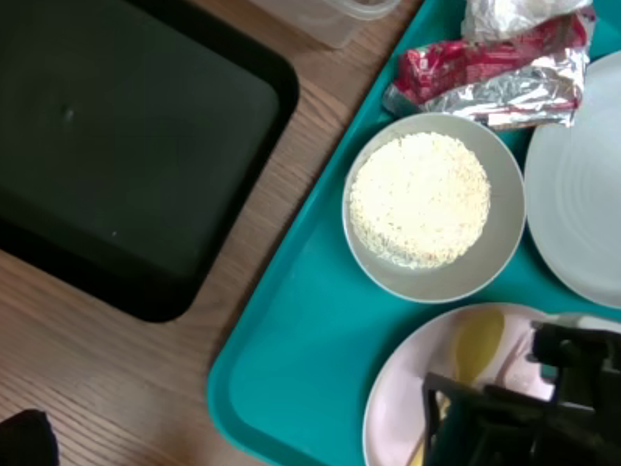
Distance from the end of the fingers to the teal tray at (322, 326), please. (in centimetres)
27.6 cm
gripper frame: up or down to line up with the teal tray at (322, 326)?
down
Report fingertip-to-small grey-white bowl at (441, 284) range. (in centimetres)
28.0 cm
